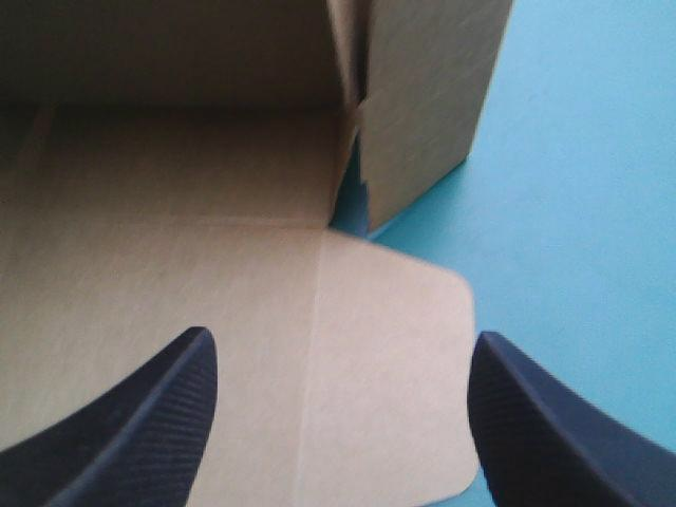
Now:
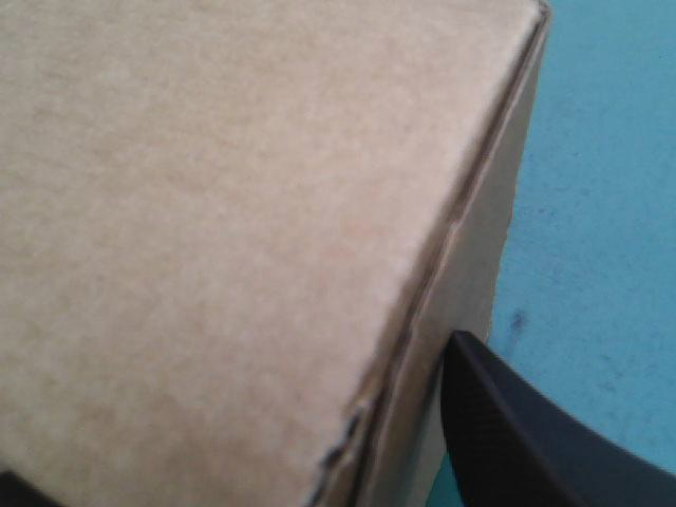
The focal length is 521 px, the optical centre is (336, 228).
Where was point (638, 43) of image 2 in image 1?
out of view
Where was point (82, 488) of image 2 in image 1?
on the gripper
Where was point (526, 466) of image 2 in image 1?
on the gripper
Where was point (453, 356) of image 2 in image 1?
on the gripper
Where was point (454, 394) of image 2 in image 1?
on the gripper
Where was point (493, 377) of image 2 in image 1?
on the gripper
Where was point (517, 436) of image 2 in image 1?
on the gripper
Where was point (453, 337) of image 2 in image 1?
on the gripper
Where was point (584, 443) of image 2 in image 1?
on the gripper
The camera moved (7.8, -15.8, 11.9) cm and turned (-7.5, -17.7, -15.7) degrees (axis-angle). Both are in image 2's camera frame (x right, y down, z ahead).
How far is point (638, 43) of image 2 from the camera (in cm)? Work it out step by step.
In image 1: out of view, so can't triangulate
Depth ~ 29.8 cm
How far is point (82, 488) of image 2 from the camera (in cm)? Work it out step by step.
In image 1: it moves with the camera, so can't triangulate
Depth ~ 6.1 cm
